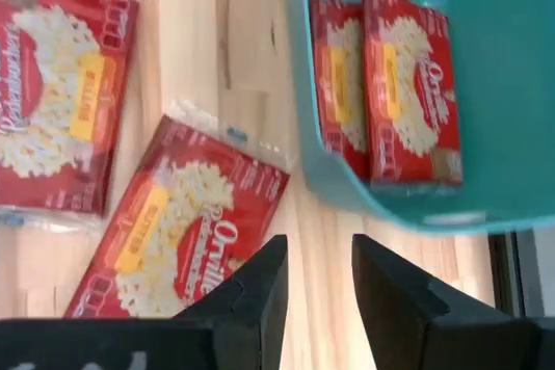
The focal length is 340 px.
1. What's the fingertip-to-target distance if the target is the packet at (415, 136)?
8.1 in.
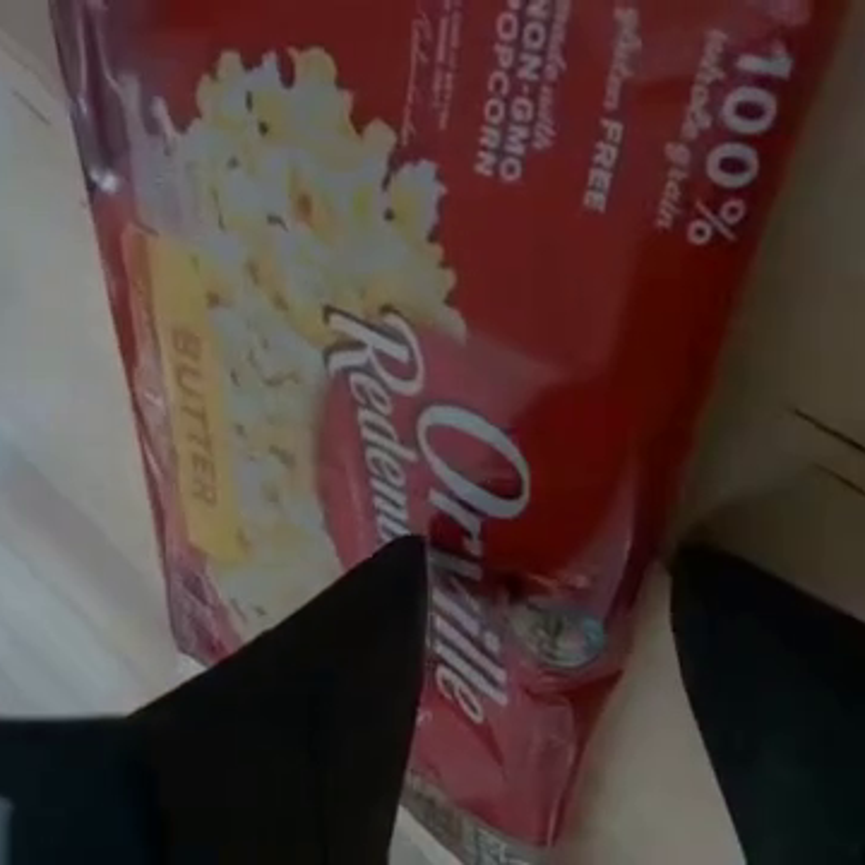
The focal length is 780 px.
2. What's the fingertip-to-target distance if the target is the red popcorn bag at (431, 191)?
2.2 in.
